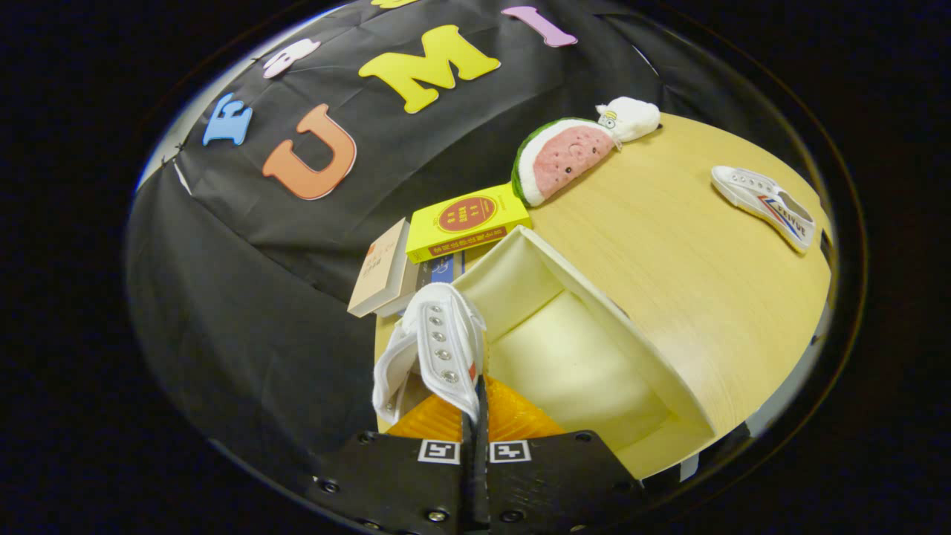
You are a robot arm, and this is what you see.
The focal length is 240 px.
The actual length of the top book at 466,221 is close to 26 cm.
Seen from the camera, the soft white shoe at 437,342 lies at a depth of 13 cm.
